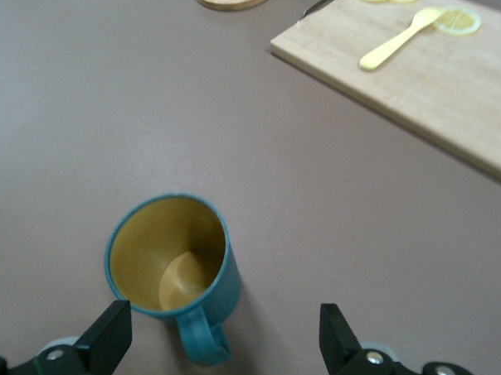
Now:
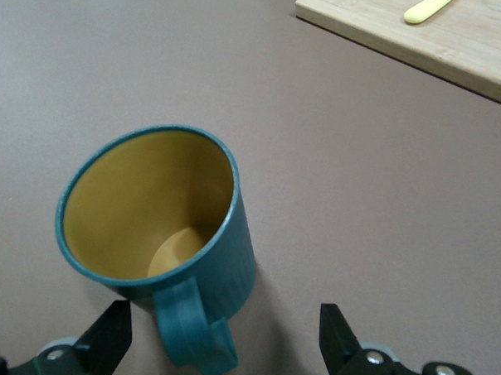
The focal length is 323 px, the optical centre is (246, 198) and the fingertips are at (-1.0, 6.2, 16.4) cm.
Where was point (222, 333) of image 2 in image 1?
[219, 336]
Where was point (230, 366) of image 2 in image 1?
[225, 357]
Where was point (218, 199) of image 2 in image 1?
[209, 227]
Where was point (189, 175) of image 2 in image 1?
[188, 219]
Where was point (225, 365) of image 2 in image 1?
[222, 358]
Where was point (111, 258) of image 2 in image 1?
[137, 287]
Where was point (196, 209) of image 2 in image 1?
[193, 236]
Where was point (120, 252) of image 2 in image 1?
[140, 280]
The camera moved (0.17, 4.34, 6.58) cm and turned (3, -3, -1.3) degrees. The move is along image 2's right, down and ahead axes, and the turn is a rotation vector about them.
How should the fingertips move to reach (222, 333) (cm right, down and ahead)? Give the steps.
Same point in image 1: (219, 336)
Lens distortion: small
Without the rotation = (219, 336) rotated by (-3, 3, 1.3) degrees = (232, 356)
Shift in y = 356 - 333 = 23 px
Pixels from centre = 356 - 198 = 158 px
Depth = (focal length × move down - pixels from centre × move ahead) / shift = (323 × 4.34 - 158 × 6.58) / 23 = (1401.82 - 1039.64) / 23 = 362.18 / 23 = 15.7 cm
Right of the camera = (x - centre x) × depth / focal length = (222 - 246) × 15.7 / 323 = -1.2 cm
Down from the camera = (y - centre y) × depth / focal length = (333 - 198) × 15.7 / 323 = 6.6 cm
Offset = (right, down, depth) - fingertips = (-1.2, 6.6, 15.7) - (-1.0, 6.2, 16.4) = (-0.2, 0.4, -0.7) cm
Between the fingers? yes
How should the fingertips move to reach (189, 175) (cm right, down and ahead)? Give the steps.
Same point in image 1: (188, 219)
Lens distortion: small
Without the rotation = (188, 219) rotated by (-3, 3, 1.3) degrees = (204, 235)
Shift in y = 235 - 175 = 60 px
Pixels from centre = 235 - 198 = 37 px
Depth = (focal length × move down - pixels from centre × move ahead) / shift = (323 × 4.34 - 37 × 6.58) / 60 = (1401.82 - 243.46) / 60 = 1158.36 / 60 = 19.3 cm
Right of the camera = (x - centre x) × depth / focal length = (189 - 246) × 19.3 / 323 = -3.4 cm
Down from the camera = (y - centre y) × depth / focal length = (175 - 198) × 19.3 / 323 = -1.4 cm
Offset = (right, down, depth) - fingertips = (-3.4, -1.4, 19.3) - (-1.0, 6.2, 16.4) = (-2.4, -7.6, 2.9) cm
Between the fingers? no
